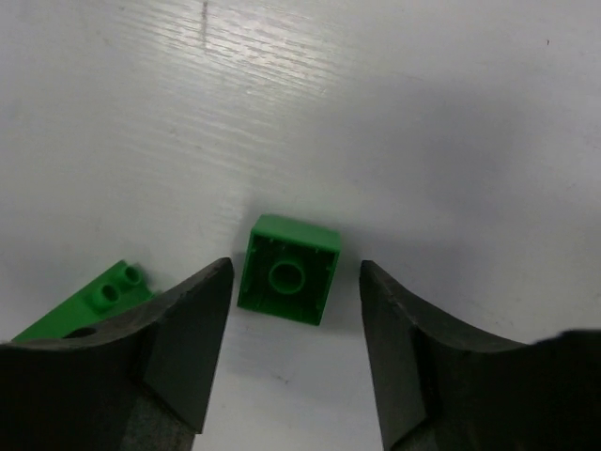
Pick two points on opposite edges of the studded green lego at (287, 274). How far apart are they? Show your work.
Physical span ≈ 3.8 cm
Edges: (278, 315), (300, 221)
Apparent span = √((300 - 278)² + (315 - 221)²) = 97 px
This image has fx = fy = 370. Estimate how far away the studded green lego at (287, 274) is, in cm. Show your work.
Depth = focal length · physical span / apparent span = 370 · 3.8 / 97 = 14.5 cm
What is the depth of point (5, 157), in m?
0.140
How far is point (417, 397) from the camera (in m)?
0.069
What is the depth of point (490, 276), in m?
0.142
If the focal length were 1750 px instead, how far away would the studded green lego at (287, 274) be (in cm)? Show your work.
Depth = focal length · physical span / apparent span = 1750 · 3.8 / 97 = 68.6 cm
